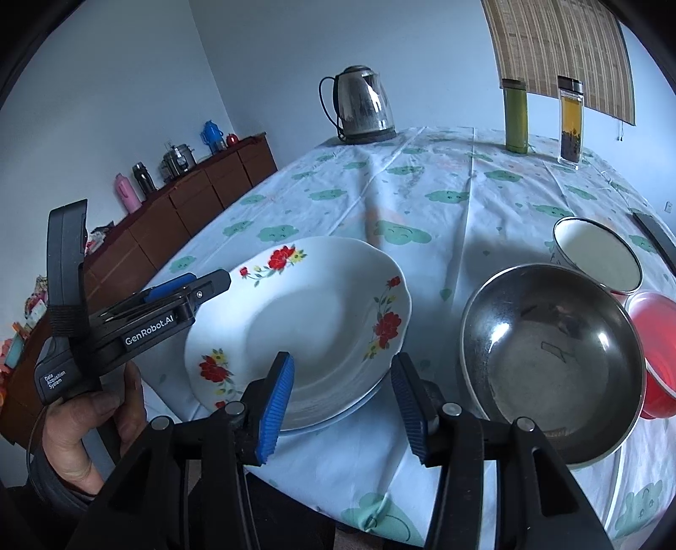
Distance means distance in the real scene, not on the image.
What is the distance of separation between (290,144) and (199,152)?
93.1 cm

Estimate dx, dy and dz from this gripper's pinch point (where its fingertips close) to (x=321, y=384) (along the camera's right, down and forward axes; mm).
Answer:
(-13, 25, 34)

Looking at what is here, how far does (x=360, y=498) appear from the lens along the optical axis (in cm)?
11.5

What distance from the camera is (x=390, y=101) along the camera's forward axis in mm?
1537

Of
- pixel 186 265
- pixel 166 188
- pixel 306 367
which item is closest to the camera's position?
pixel 306 367

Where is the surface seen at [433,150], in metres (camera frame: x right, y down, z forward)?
(0.211, -0.321, 0.502)

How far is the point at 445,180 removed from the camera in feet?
1.228

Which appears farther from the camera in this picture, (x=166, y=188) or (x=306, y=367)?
(x=166, y=188)

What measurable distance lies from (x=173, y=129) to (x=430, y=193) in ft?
8.344

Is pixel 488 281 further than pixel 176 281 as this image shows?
No

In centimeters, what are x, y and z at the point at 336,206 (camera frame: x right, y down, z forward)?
(-0.7, -13.0, 38.2)

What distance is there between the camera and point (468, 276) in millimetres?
219

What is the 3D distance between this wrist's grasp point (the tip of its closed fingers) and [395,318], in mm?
49

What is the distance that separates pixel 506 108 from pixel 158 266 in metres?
2.132

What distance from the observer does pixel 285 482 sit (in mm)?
131

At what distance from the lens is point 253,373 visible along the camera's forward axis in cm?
18.0

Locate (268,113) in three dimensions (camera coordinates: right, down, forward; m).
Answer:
(-0.686, -1.707, 2.001)

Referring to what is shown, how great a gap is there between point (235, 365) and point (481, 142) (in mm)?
704

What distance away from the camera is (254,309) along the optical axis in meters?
0.232

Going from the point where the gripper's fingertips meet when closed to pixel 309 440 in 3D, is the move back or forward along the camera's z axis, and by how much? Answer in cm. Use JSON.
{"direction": "forward", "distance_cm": 2.0}

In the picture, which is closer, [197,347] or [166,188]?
[197,347]

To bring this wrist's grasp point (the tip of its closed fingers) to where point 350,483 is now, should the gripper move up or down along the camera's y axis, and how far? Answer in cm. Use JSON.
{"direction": "down", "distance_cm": 7.7}

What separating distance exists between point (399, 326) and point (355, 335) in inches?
1.67

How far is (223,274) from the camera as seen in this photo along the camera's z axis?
19.7 cm

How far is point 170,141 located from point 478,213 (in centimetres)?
258.6

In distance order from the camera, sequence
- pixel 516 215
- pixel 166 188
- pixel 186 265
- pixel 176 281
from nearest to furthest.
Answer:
1. pixel 176 281
2. pixel 516 215
3. pixel 186 265
4. pixel 166 188

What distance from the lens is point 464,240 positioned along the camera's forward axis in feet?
0.841
